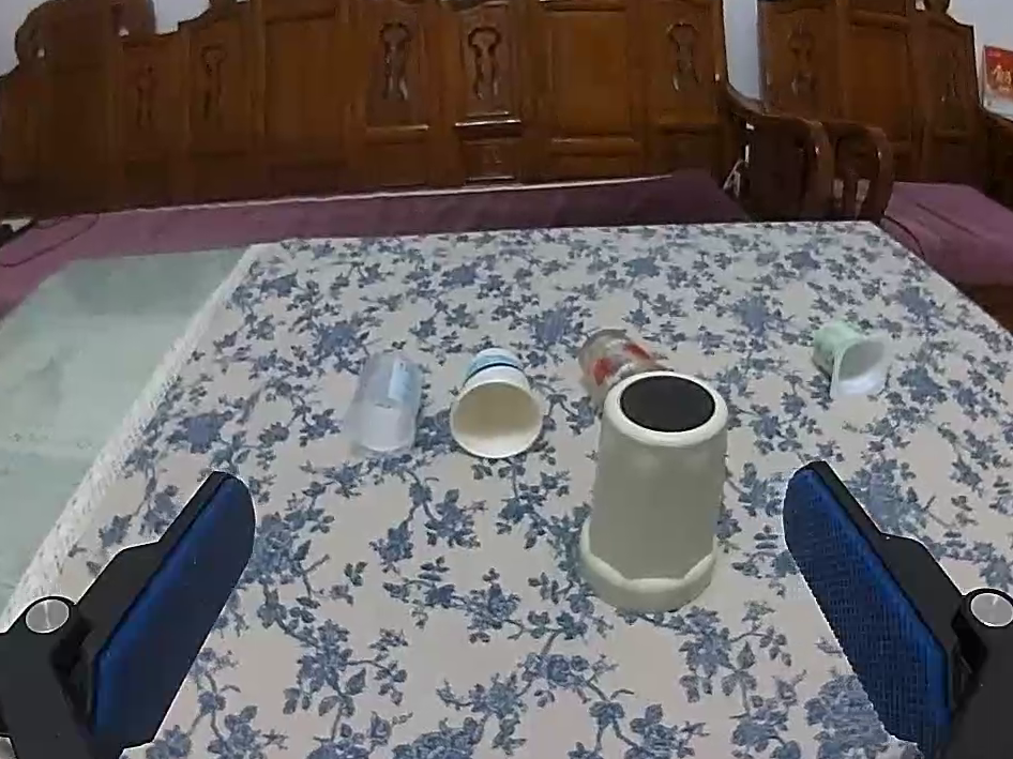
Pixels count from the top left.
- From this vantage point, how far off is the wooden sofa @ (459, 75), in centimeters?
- Approximately 153.2 cm
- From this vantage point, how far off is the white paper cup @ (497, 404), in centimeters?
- Approximately 50.4 cm
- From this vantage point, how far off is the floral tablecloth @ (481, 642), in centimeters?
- Approximately 35.5 cm
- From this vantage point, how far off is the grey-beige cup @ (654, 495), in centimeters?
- Approximately 33.8 cm
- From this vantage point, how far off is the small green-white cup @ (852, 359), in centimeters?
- Approximately 55.6 cm
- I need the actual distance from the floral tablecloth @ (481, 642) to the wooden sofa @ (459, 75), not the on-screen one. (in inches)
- Approximately 54.6 in
